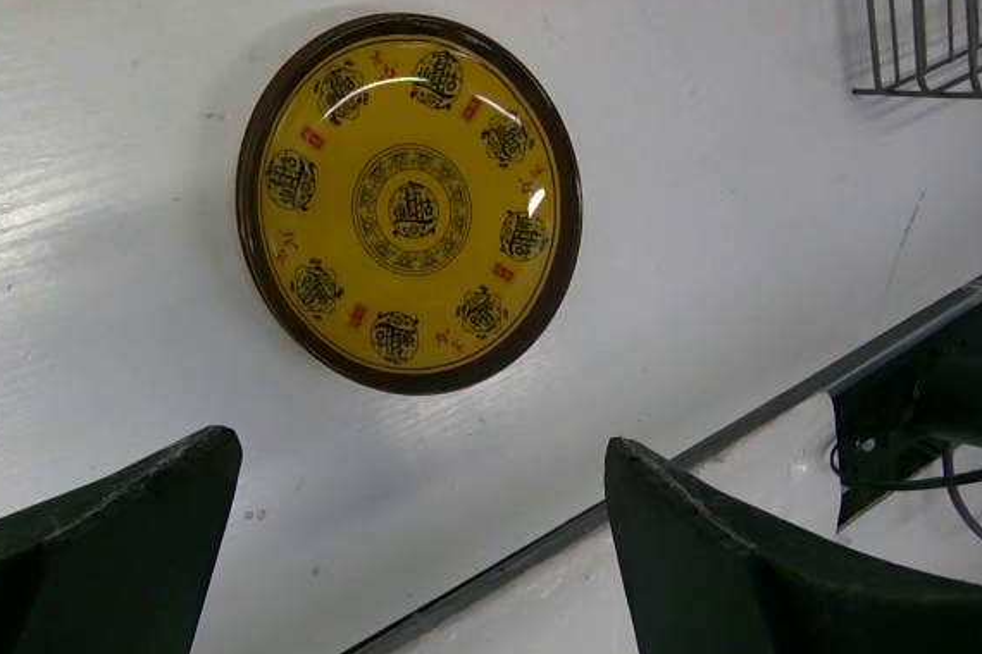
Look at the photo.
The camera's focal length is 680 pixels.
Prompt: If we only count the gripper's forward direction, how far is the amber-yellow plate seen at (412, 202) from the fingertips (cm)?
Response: Roughly 15.3 centimeters.

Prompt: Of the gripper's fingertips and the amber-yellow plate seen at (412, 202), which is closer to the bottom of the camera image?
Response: The gripper's fingertips.

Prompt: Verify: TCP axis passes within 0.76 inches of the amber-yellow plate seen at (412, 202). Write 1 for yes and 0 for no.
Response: 0

